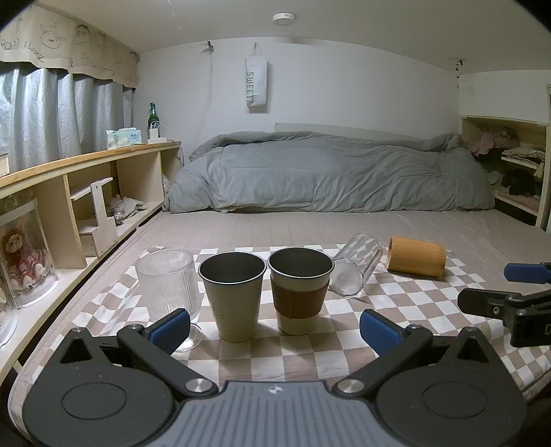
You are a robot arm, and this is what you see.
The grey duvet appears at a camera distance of 45.5 inches.
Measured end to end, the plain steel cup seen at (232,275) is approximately 4.7 inches.
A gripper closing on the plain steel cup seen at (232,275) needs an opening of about 2.6 inches.
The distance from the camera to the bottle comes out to 48.2 inches.
